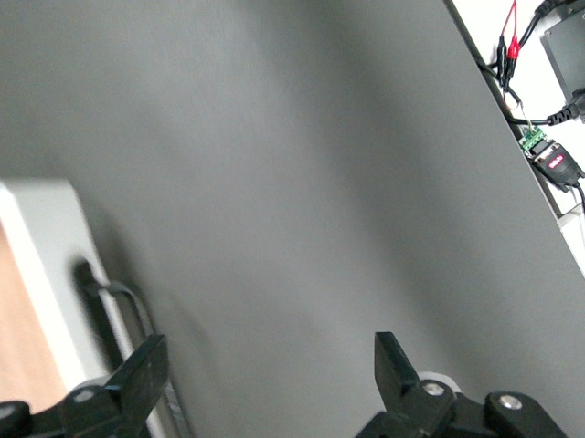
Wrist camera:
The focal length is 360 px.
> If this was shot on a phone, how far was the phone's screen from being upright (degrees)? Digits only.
81
